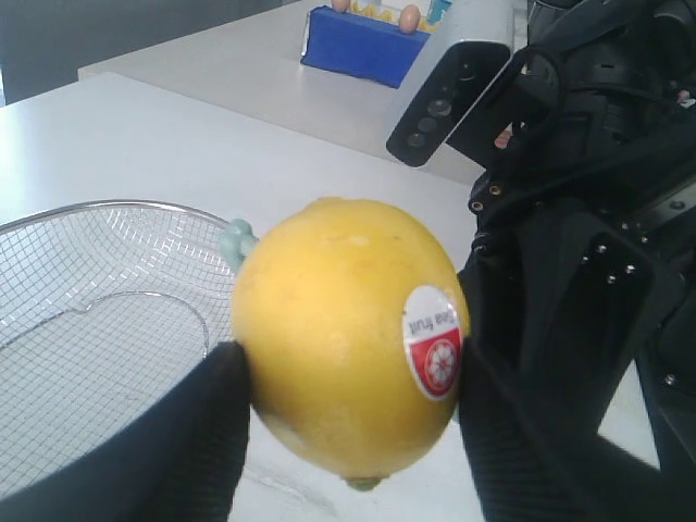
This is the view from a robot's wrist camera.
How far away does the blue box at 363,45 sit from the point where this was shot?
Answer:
106.1 centimetres.
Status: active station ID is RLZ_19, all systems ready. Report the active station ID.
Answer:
RLZ_19
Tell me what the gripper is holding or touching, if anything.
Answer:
The gripper is holding a yellow lemon.
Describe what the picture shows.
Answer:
A gripper with dark fingers holds a yellow lemon with a sticker above a white table, with a wire mesh basket on the left, a blue box in the background and black robotic hardware on the right.
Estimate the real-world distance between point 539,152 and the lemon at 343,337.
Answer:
13.5 centimetres.
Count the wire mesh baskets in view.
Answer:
There is one wire mesh basket.
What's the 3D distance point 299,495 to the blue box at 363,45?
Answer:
91.2 centimetres.
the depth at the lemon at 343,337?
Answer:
10.0 centimetres.
